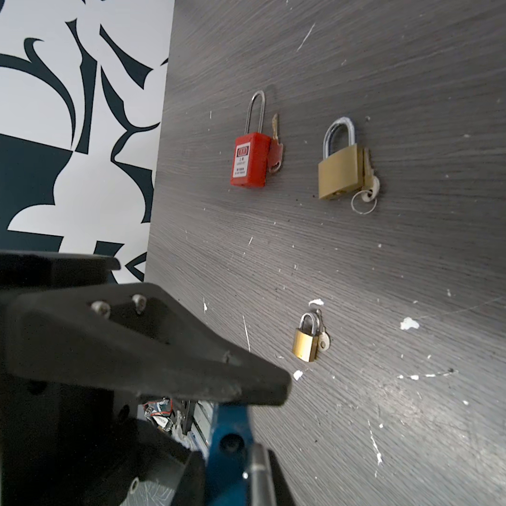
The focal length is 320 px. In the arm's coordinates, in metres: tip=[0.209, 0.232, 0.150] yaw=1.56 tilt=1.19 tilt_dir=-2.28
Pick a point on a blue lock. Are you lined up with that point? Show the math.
Blue lock: pixel (231, 429)
Going straight down, the gripper lands at: (471, 415)
Offset right in the picture: about 0.010 m, after correcting for the viewing angle (in raw pixels, the point is left of the landing spot)
Offset up in the picture: about 0.012 m, after correcting for the viewing angle (in raw pixels, the point is below the landing spot)
Picture right, in the arm's axes = (cos(yaw), sin(yaw)) = (cos(1.56), sin(1.56)) = (0.011, 1.000)
Picture up, in the arm's axes = (-sin(yaw), cos(yaw)) = (-1.000, 0.011)
Move = offset right * picture right + offset up * picture up = 0.010 * (0.011, 1.000) + 0.012 * (-1.000, 0.011) = (-0.012, 0.010) m
Target = tip + move = (0.209, 0.232) + (-0.012, 0.010) = (0.197, 0.242) m
Distance to move = sqrt((-0.012)^2 + 0.010^2) = 0.016 m
Lined up (within 0.02 m)? 0.016 < 0.02, so yes
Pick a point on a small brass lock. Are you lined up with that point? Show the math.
Small brass lock: pixel (306, 338)
Going straight down, the gripper lands at: (471, 415)
Offset right in the picture: about -0.103 m
Offset up in the picture: about 0.037 m
Picture right, in the arm's axes = (cos(yaw), sin(yaw)) = (cos(1.56), sin(1.56)) = (0.011, 1.000)
Picture up, in the arm's axes = (-sin(yaw), cos(yaw)) = (-1.000, 0.011)
Move = offset right * picture right + offset up * picture up = -0.103 * (0.011, 1.000) + 0.037 * (-1.000, 0.011) = (-0.038, -0.103) m
Target = tip + move = (0.209, 0.232) + (-0.038, -0.103) = (0.171, 0.129) m
Distance to move = sqrt((-0.038)^2 + (-0.103)^2) = 0.110 m
Lined up (within 0.02 m)? 0.110 >= 0.02, so no
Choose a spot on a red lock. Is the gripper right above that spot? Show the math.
Red lock: pixel (250, 159)
Going straight down, the gripper lands at: (471, 415)
Offset right in the picture: about -0.153 m
Offset up in the picture: about 0.199 m
Picture right, in the arm's axes = (cos(yaw), sin(yaw)) = (cos(1.56), sin(1.56)) = (0.011, 1.000)
Picture up, in the arm's axes = (-sin(yaw), cos(yaw)) = (-1.000, 0.011)
Move = offset right * picture right + offset up * picture up = -0.153 * (0.011, 1.000) + 0.199 * (-1.000, 0.011) = (-0.201, -0.151) m
Target = tip + move = (0.209, 0.232) + (-0.201, -0.151) = (0.008, 0.081) m
Distance to move = sqrt((-0.201)^2 + (-0.151)^2) = 0.251 m
Lined up (within 0.02 m)? 0.251 >= 0.02, so no
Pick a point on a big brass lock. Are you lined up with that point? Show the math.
Big brass lock: pixel (338, 168)
Going straight down, the gripper lands at: (471, 415)
Offset right in the picture: about -0.058 m
Offset up in the picture: about 0.148 m
Picture right, in the arm's axes = (cos(yaw), sin(yaw)) = (cos(1.56), sin(1.56)) = (0.011, 1.000)
Picture up, in the arm's axes = (-sin(yaw), cos(yaw)) = (-1.000, 0.011)
Move = offset right * picture right + offset up * picture up = -0.058 * (0.011, 1.000) + 0.148 * (-1.000, 0.011) = (-0.149, -0.056) m
Target = tip + move = (0.209, 0.232) + (-0.149, -0.056) = (0.060, 0.176) m
Distance to move = sqrt((-0.149)^2 + (-0.056)^2) = 0.159 m
Lined up (within 0.02 m)? 0.159 >= 0.02, so no
